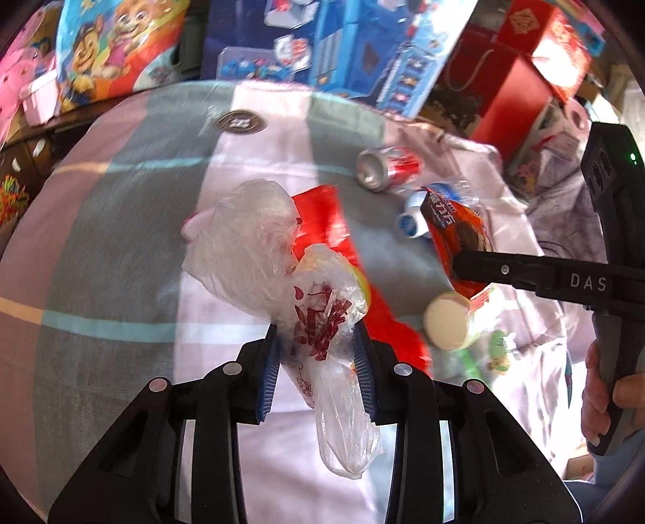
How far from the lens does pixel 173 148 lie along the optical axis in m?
0.274

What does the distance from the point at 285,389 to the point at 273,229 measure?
0.399 feet

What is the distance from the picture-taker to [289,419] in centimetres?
14.8

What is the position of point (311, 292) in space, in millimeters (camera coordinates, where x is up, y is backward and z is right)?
(-12, -98, -2)

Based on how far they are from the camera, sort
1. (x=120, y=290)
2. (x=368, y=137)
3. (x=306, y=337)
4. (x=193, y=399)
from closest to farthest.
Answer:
1. (x=193, y=399)
2. (x=306, y=337)
3. (x=120, y=290)
4. (x=368, y=137)

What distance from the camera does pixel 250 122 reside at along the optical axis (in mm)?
349

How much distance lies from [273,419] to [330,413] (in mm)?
73

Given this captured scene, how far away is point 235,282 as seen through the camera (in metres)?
0.101

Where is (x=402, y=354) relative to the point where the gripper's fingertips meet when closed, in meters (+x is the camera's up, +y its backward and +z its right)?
(-0.040, -0.052, 0.070)

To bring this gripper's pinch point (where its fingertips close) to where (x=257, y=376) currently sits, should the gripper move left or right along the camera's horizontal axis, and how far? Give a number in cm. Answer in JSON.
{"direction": "left", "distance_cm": 1.9}

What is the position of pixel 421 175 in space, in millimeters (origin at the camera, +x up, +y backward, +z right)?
(151, -386, 185)

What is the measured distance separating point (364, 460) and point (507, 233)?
0.423m

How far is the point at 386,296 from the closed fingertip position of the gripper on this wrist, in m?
0.122

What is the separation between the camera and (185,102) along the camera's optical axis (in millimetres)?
313

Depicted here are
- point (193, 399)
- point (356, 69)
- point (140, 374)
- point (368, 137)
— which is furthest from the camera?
point (368, 137)

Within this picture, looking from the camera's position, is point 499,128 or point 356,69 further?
point 499,128

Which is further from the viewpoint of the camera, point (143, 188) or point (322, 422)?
point (143, 188)

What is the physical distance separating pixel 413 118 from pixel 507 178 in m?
0.440

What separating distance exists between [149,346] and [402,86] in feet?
1.744

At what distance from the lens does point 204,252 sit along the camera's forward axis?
105mm

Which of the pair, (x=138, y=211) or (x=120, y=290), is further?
(x=138, y=211)

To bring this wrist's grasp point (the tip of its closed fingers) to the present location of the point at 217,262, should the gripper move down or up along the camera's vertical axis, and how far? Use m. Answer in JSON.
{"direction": "up", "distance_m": 0.035}

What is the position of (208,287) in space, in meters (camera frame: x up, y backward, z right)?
(-0.012, -0.107, -0.049)

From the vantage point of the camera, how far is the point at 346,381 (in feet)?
0.326

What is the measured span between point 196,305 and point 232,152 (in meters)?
0.210

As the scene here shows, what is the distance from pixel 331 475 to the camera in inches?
5.08

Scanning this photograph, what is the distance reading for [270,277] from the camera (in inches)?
3.88
